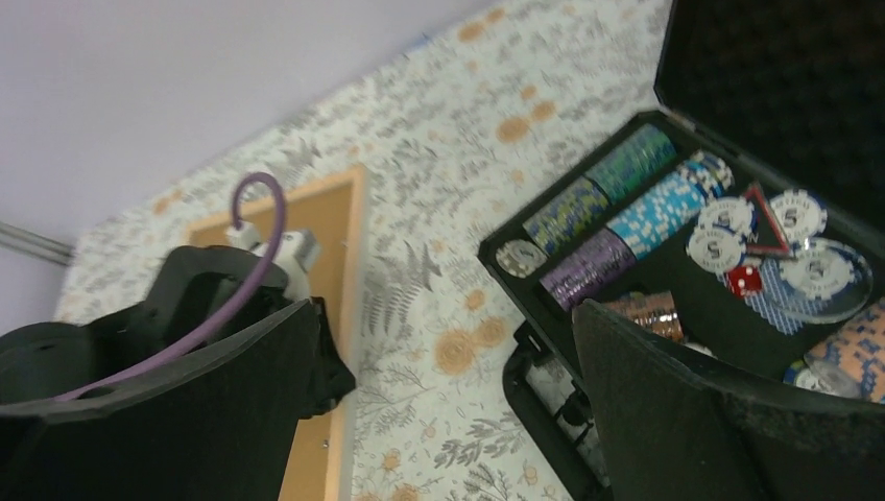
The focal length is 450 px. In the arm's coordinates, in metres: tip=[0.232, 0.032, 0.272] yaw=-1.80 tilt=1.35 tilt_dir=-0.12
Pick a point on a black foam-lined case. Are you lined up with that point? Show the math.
Black foam-lined case: at (769, 82)
Where the gripper would land if lowered straight down: (585, 408)
Error right in the picture: about 0.170 m
Error up in the picture: about 0.199 m
Picture right, in the arm's axes = (cos(yaw), sin(yaw)) = (cos(-1.80), sin(-1.80)) = (-0.227, -0.974)
Picture up, in the arm's axes = (-sin(yaw), cos(yaw)) = (0.974, -0.227)
Move = error right * picture right + error up * picture up = 0.170 * (-0.227, -0.974) + 0.199 * (0.974, -0.227) = (0.155, -0.211) m
Target = tip + move = (0.232, 0.032) + (0.155, -0.211) = (0.387, -0.179) m
Distance to move = sqrt(0.155^2 + (-0.211)^2) = 0.262 m
Lined up (within 0.02 m)? 0.262 >= 0.02, so no
